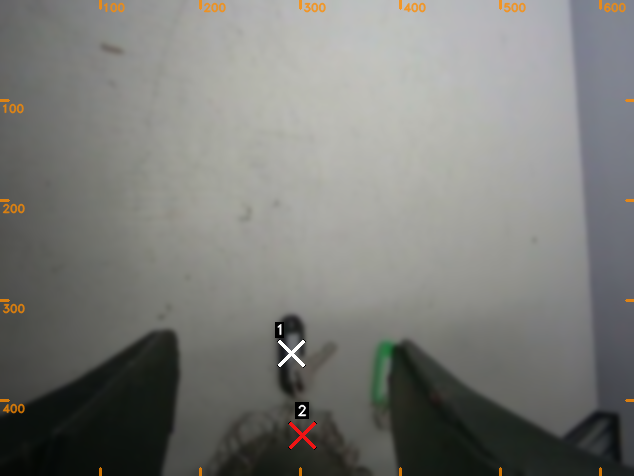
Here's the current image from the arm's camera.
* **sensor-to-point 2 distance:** 36.6cm
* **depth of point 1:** 37.0cm
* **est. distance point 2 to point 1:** 5.1cm
